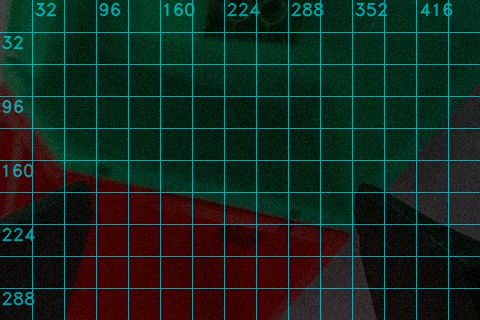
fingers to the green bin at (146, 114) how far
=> 8.5 cm.
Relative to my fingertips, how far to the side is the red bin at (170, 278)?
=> Left 3.8 cm.
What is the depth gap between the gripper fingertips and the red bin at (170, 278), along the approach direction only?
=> 3.7 cm.
